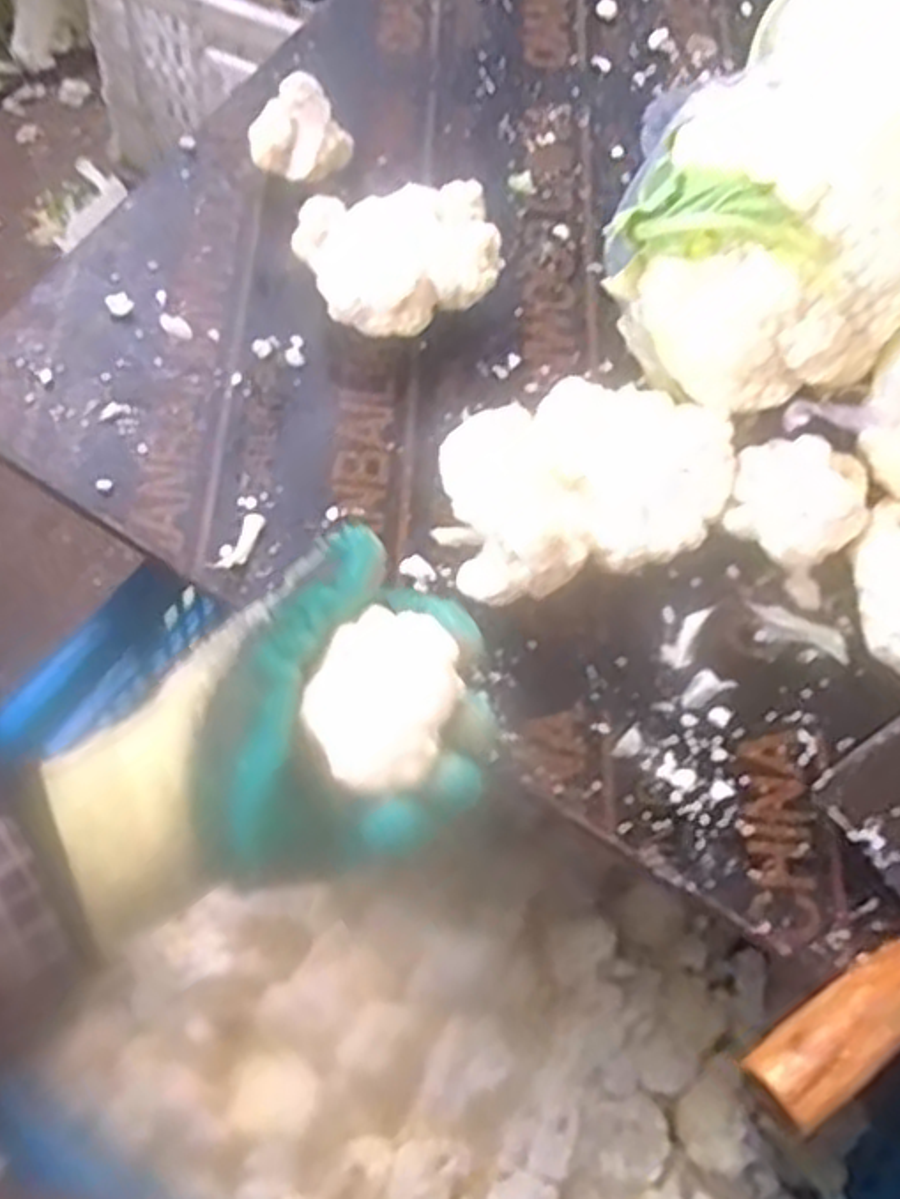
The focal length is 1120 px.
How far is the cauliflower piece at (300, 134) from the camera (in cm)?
64.7
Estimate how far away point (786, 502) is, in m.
0.51
